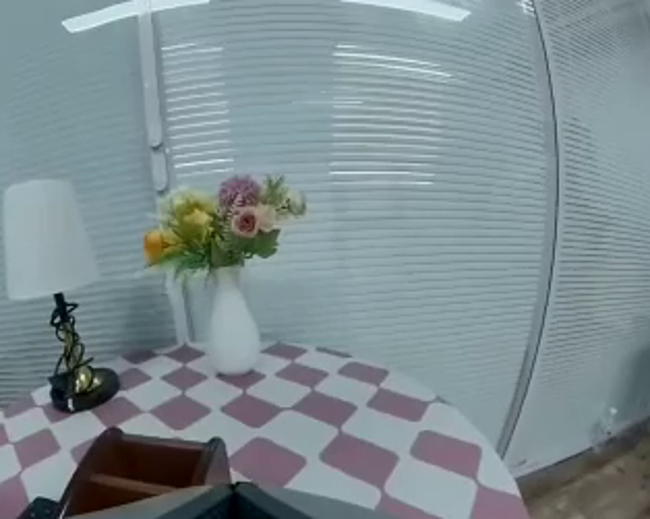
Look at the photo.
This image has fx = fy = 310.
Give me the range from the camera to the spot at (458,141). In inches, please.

Maybe 31.9 in.

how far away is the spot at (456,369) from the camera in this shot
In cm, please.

I'd estimate 90.3 cm.

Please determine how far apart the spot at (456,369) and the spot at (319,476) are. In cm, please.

Close to 73.3 cm.

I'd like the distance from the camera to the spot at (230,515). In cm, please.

It's 7.5 cm away.

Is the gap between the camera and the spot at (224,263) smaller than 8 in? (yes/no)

No.

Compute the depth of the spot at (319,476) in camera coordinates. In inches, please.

Estimated at 11.5 in.

